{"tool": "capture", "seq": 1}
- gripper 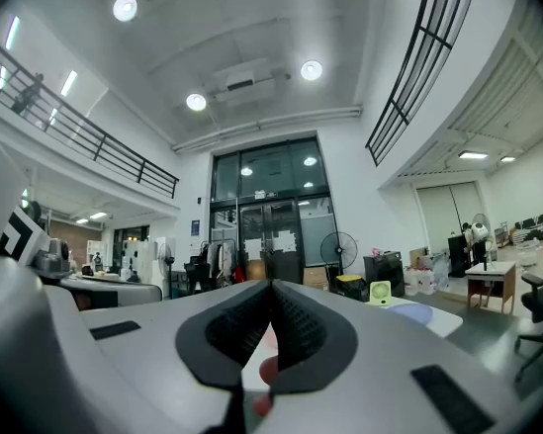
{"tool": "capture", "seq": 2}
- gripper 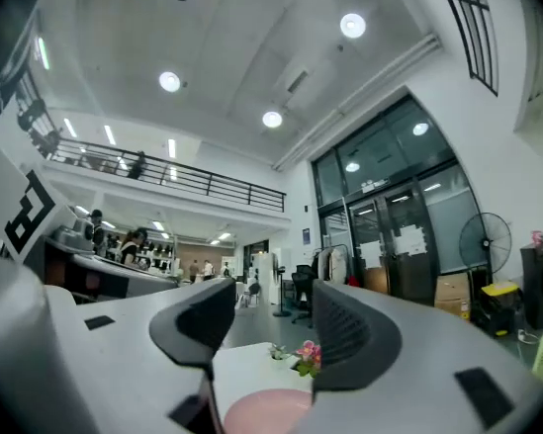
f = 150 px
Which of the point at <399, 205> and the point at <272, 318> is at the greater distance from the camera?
the point at <272, 318>
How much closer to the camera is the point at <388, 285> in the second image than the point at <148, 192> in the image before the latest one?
0.91 m
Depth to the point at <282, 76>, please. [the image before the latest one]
3.53 m
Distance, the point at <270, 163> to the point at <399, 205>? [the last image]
5.02 m
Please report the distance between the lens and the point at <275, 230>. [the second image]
6.32 m
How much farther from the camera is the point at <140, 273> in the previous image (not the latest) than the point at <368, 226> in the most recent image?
0.77 m
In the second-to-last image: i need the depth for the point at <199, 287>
2.99 m
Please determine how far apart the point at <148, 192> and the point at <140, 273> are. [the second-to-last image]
2.91 m
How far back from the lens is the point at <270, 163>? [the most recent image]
6.28 m
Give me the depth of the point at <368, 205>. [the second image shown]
3.43 m
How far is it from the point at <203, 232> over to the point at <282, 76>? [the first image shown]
5.50 m
